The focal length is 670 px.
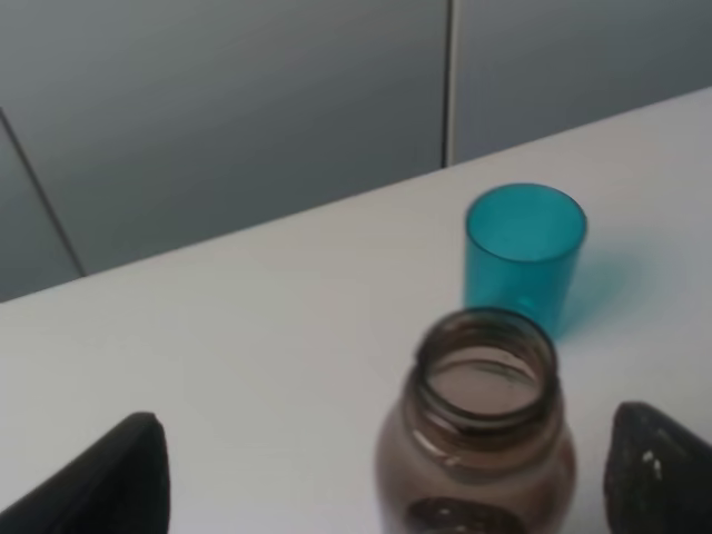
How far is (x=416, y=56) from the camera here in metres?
0.619

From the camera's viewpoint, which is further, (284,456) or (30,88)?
(30,88)

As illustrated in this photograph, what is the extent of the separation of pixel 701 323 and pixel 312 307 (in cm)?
25.7

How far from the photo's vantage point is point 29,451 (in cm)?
40.4

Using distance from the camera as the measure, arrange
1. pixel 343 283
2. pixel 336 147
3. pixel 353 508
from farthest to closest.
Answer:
pixel 336 147 → pixel 343 283 → pixel 353 508

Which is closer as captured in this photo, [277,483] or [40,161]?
[277,483]

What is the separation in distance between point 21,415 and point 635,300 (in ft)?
1.324

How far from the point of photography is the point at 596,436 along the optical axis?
0.391 metres

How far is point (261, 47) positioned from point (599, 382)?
37.4 cm

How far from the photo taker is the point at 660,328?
1.456 ft

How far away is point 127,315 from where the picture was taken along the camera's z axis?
477 millimetres

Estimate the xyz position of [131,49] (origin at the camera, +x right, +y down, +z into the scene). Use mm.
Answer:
(-176, -169, 539)

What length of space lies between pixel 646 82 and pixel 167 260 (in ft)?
1.684

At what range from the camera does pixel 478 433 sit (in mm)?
176

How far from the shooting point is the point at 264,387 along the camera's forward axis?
0.426 meters

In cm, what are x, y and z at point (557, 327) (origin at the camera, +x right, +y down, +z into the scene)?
(13.2, 4.2, 44.1)

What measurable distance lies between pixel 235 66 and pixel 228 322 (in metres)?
0.235

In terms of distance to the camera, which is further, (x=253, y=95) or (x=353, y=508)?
(x=253, y=95)

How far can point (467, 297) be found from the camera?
439 mm

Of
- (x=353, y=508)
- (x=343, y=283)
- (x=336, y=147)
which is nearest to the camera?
(x=353, y=508)

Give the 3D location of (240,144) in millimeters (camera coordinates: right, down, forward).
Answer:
(-105, -110, 626)

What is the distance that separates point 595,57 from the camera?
657mm

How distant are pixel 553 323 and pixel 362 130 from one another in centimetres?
30.7
